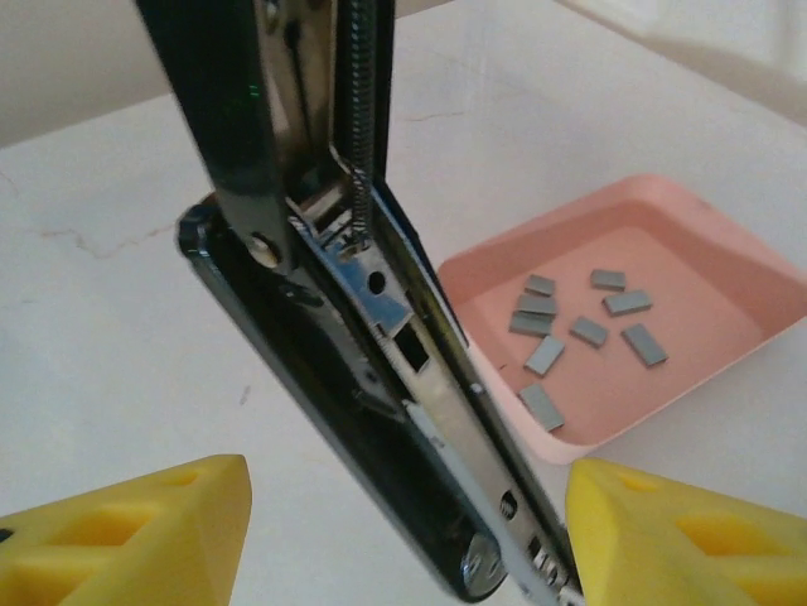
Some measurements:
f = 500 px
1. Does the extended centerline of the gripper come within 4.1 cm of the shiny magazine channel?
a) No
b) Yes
b) Yes
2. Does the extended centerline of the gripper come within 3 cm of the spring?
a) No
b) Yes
a) No
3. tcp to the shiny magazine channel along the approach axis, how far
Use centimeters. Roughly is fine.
1 cm
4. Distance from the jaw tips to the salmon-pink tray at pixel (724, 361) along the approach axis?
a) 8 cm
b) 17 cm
b) 17 cm
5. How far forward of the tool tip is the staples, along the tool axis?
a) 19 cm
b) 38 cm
a) 19 cm
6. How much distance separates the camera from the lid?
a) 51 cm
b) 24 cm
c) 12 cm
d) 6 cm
d) 6 cm
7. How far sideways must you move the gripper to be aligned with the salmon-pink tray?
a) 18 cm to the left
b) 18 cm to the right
b) 18 cm to the right
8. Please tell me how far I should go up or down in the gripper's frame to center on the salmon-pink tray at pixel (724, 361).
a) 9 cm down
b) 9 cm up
a) 9 cm down
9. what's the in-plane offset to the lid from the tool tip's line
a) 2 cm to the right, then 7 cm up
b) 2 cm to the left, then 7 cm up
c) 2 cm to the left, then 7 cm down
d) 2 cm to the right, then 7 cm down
b) 2 cm to the left, then 7 cm up
